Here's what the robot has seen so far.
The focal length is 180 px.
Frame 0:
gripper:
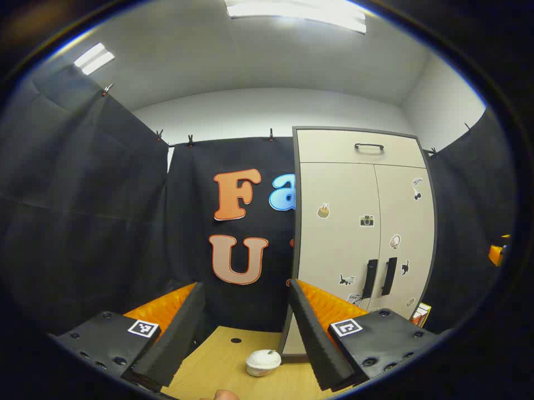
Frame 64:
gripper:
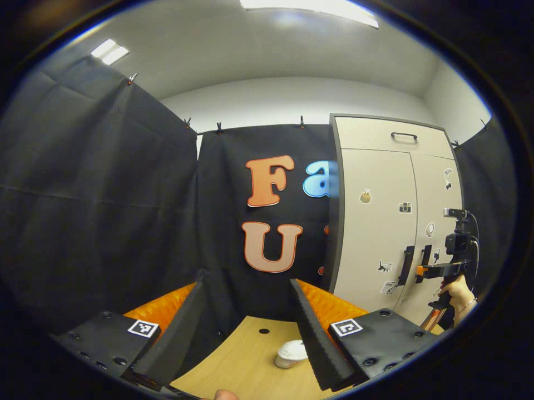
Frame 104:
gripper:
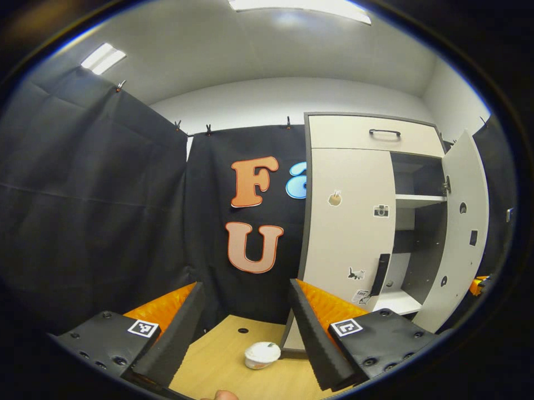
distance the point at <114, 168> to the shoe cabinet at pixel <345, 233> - 91.5 centimetres.
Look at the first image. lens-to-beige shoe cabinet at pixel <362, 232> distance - 46.4 centimetres.
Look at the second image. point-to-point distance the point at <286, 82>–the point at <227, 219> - 194.4 centimetres.
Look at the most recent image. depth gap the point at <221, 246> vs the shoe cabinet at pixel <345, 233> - 63.2 centimetres.
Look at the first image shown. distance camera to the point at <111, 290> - 43.0 centimetres.
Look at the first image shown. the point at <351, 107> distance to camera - 177.4 centimetres.
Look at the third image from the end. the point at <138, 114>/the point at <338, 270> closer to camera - The point at <338, 270>.
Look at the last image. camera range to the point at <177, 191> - 103.3 centimetres.
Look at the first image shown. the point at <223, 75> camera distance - 163.9 centimetres.
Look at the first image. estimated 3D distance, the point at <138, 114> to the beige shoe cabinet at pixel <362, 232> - 305.3 centimetres.
